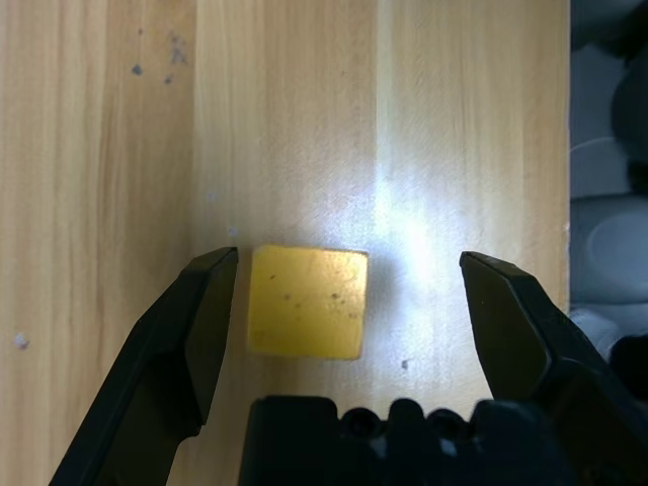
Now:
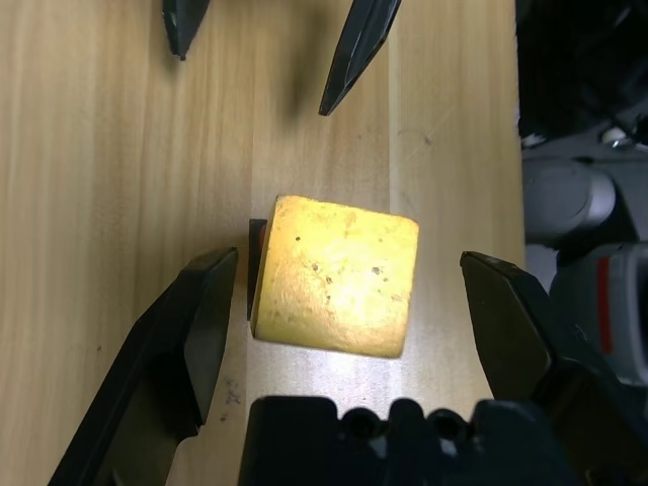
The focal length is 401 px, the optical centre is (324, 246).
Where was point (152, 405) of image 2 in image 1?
on the gripper
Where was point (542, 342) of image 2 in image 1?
on the gripper
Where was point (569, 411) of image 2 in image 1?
on the gripper
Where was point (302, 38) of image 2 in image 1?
out of view
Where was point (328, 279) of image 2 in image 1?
moved
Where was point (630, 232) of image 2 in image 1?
out of view
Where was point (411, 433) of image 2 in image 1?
on the gripper
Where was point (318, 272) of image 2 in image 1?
moved
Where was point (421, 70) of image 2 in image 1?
out of view
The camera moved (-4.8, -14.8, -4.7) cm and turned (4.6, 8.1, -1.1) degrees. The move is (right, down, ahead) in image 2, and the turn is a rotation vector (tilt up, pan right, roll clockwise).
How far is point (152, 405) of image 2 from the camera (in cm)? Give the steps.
In image 1: it moves with the camera, so can't triangulate
Estimated depth ~ 7.5 cm
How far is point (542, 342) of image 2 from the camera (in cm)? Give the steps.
In image 1: it moves with the camera, so can't triangulate
Estimated depth ~ 8.1 cm
